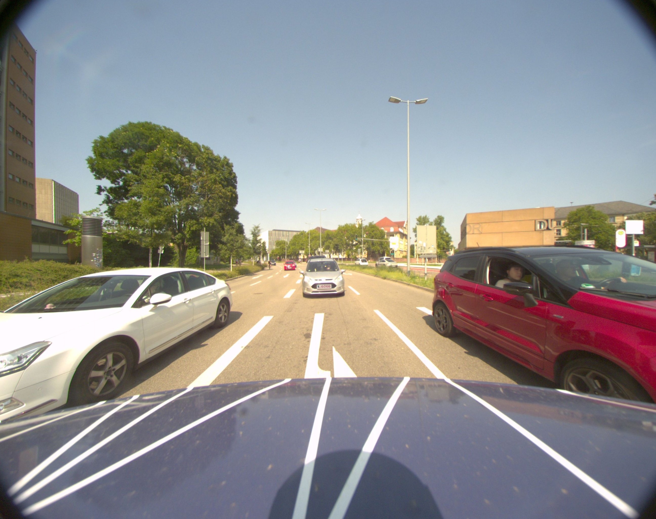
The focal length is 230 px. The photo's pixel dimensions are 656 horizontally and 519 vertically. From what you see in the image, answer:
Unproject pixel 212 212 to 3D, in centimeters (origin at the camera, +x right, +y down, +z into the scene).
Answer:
(-1636, -685, 3223)

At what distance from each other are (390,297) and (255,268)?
24.7m

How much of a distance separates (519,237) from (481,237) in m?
4.07

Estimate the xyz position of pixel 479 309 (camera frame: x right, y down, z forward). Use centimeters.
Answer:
(204, 64, 314)

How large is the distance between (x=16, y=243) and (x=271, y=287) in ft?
68.8

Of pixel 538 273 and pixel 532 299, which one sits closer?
pixel 538 273

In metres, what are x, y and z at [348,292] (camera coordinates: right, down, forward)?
(0.94, 1.46, 11.21)

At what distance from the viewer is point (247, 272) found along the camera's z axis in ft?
87.9

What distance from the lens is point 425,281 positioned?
1340cm

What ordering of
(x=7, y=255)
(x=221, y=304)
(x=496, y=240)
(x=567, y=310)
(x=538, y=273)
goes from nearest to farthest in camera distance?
(x=567, y=310) < (x=538, y=273) < (x=221, y=304) < (x=7, y=255) < (x=496, y=240)

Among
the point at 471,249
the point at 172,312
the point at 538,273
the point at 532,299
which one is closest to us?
the point at 538,273

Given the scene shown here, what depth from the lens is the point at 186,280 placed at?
4528 mm

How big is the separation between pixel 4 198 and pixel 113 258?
21.1 meters

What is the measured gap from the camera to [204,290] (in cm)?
500

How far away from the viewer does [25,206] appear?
37645 mm

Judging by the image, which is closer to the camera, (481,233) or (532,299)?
(532,299)

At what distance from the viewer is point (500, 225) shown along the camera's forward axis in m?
30.2

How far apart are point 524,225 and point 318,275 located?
106ft

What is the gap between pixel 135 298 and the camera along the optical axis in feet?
12.0

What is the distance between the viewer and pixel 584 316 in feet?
6.83

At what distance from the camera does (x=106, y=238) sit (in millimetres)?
18065

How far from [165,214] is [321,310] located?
939 cm

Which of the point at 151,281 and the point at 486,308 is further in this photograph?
the point at 151,281
